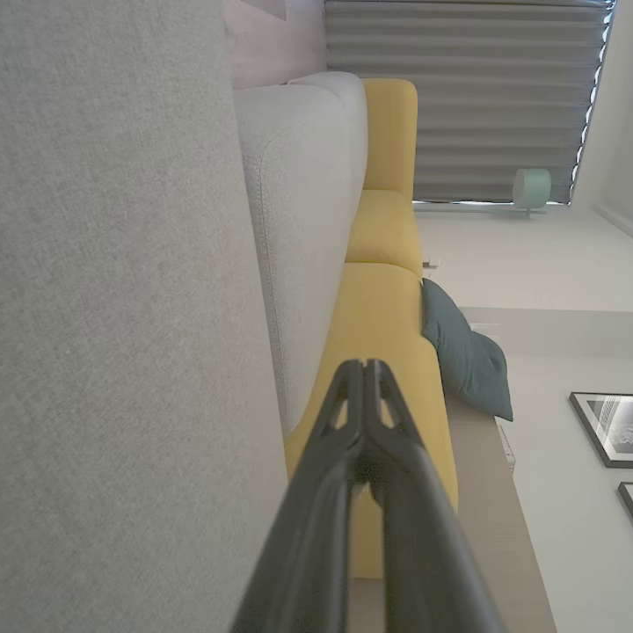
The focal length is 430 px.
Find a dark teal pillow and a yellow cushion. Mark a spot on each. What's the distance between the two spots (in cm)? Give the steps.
Dark teal pillow: at (472, 359), depth ≈ 145.5 cm
Yellow cushion: at (374, 323), depth ≈ 132.3 cm
Gap in the image plane ≈ 35.3 cm
Depth gap = 145.5 - 132.3 = 13.2 cm
Distance = √(gap in the image plane² + depth gap²) = √(35.3² + 13.2²) = 37.7 cm
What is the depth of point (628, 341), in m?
2.149
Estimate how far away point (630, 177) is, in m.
3.277
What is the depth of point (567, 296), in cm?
221.2
